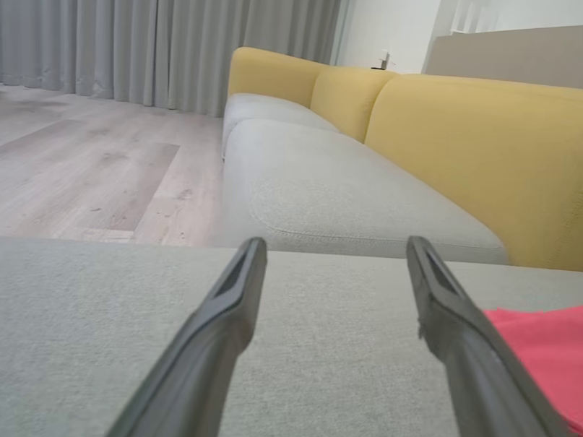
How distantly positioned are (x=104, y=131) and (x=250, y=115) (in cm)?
109.4

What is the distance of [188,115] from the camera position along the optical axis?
10.891 ft

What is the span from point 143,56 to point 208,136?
1.228 meters

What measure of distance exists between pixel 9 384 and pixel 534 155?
34.28 inches

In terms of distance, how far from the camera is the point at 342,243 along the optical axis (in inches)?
23.01

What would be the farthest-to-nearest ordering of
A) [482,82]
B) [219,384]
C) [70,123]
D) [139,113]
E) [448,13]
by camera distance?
[139,113], [70,123], [448,13], [482,82], [219,384]

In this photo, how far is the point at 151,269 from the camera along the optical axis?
346mm

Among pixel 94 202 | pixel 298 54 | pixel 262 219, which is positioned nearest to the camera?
pixel 262 219

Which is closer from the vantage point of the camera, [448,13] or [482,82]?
[482,82]

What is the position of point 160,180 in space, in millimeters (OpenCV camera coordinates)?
(-576, -169, 1638)

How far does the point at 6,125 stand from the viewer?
2.015 metres

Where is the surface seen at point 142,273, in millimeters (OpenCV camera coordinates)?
(-134, 50, 336)

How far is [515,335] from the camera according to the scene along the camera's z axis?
24.8 cm

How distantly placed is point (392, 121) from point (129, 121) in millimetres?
2011

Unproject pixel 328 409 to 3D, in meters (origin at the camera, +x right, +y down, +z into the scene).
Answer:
(0.023, 0.118, 0.214)

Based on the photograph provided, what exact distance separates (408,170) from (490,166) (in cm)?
39.7

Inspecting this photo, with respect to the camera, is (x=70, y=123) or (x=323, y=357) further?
(x=70, y=123)

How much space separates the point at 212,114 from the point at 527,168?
3186mm

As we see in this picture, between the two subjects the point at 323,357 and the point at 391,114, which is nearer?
the point at 323,357

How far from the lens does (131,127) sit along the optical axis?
8.136 ft

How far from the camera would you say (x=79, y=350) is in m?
0.238

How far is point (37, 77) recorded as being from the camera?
3.150 meters

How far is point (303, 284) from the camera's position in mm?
347
